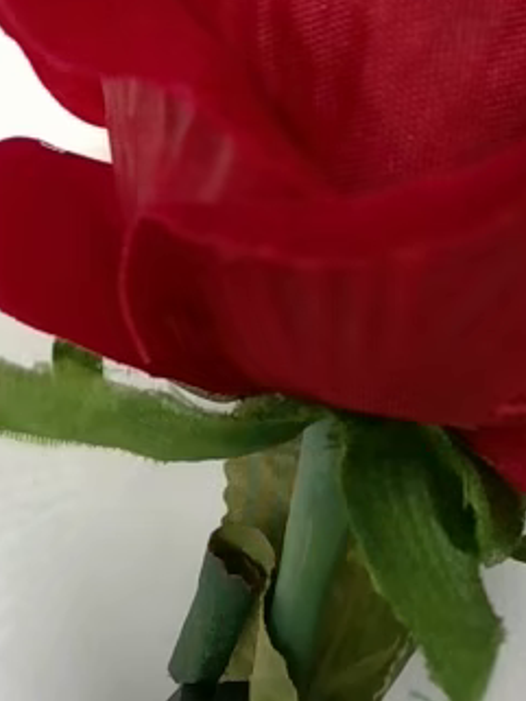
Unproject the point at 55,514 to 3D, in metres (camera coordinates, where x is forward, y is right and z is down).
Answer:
(0.127, -0.030, 0.024)

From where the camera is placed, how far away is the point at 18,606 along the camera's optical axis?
125mm

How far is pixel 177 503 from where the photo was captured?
130 millimetres

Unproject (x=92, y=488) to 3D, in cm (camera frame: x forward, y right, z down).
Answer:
(12.8, -2.5, 2.0)

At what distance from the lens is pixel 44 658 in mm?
125

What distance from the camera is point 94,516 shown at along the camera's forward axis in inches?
5.04

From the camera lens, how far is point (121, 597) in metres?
0.127

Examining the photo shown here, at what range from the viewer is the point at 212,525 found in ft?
0.430

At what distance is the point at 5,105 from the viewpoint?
0.431 ft

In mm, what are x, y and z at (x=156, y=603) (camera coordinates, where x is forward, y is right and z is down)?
(128, -16, 37)

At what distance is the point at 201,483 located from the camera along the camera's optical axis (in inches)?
5.17

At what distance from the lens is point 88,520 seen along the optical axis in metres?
0.128

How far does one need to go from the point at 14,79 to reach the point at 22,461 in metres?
0.059
